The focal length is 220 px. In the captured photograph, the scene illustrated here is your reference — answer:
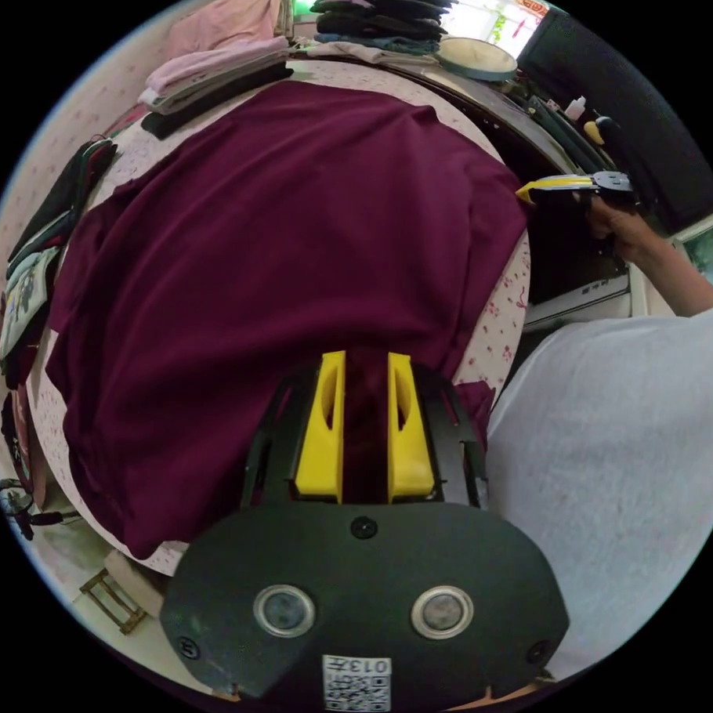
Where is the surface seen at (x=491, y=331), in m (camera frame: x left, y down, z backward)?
(-0.163, -0.030, -0.235)

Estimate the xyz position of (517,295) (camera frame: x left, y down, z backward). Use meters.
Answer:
(-0.225, -0.086, -0.252)

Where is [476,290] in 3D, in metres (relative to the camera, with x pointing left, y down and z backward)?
(-0.143, -0.079, -0.233)

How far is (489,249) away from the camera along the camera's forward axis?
0.799 feet

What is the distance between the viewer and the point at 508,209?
262mm

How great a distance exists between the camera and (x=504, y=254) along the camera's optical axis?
24.5 centimetres

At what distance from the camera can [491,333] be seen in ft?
0.768

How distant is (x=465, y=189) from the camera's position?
0.243 meters

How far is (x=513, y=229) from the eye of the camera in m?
0.255

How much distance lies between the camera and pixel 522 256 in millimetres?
265

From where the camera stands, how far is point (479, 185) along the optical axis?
0.838 ft

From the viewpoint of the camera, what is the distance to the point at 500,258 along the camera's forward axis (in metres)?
0.243
